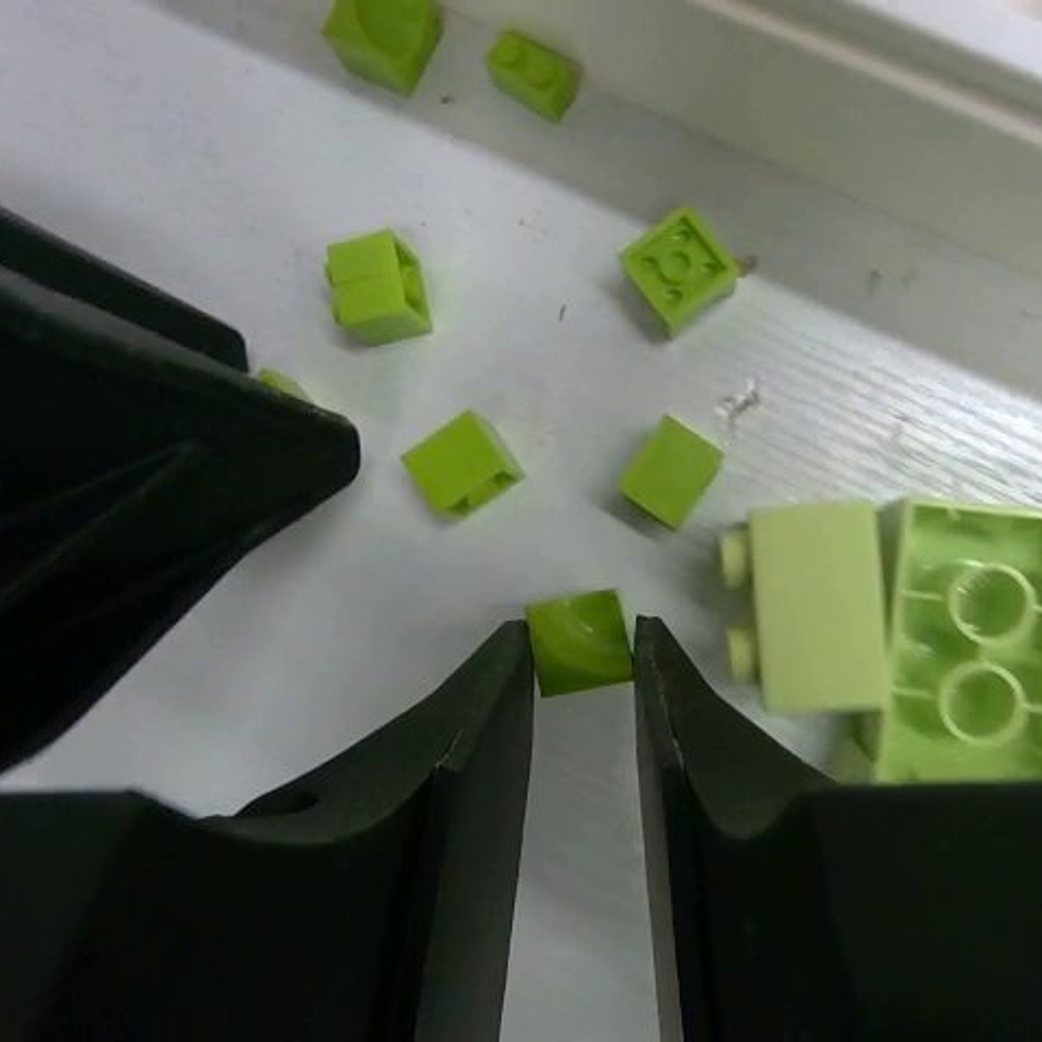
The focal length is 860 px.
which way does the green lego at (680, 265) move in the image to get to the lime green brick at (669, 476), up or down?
Down

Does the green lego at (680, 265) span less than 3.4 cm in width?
Yes

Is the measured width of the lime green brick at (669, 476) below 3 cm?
Yes

